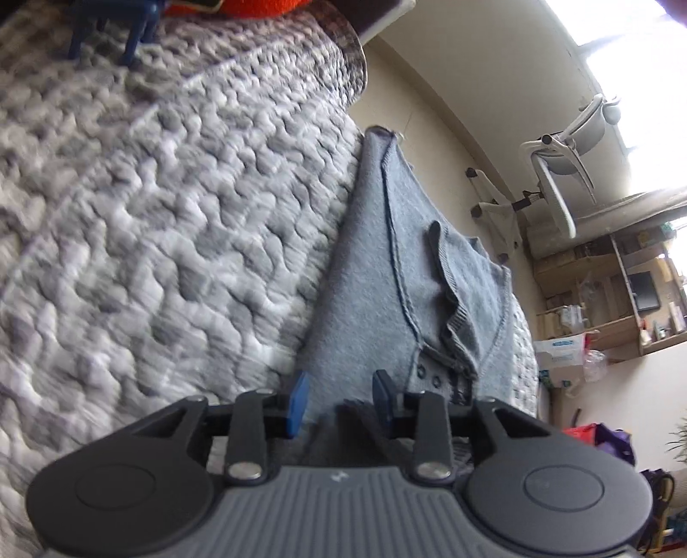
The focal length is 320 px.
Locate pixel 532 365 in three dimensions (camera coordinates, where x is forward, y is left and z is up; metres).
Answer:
(0.451, -0.317, -0.103)

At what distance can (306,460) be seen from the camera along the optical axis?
0.156m

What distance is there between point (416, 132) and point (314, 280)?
153.7 centimetres

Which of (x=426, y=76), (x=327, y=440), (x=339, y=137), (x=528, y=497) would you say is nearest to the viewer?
(x=528, y=497)

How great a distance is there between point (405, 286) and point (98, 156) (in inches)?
9.34

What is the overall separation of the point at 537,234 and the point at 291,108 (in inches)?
93.94

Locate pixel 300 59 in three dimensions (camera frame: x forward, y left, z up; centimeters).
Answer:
(29.7, 4.5, 28.6)

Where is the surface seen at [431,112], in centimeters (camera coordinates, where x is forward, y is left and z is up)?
(170.2, -58.1, 119.3)

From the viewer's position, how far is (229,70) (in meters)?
0.211

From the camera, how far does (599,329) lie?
4.814 feet

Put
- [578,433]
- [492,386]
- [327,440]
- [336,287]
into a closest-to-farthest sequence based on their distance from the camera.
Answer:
[327,440] < [336,287] < [492,386] < [578,433]

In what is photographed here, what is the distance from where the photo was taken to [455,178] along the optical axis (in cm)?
155.7

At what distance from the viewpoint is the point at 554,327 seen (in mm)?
1744

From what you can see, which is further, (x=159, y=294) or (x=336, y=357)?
(x=336, y=357)

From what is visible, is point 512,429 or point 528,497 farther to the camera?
point 512,429

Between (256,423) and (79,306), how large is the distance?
4.25 inches

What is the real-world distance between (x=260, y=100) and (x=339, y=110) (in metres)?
0.124

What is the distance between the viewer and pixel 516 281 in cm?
176.0

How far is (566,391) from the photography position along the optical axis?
1.608 m

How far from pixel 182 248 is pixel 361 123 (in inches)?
47.09

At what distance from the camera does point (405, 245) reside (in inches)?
10.55

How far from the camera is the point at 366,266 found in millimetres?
224

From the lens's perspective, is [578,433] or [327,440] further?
[578,433]
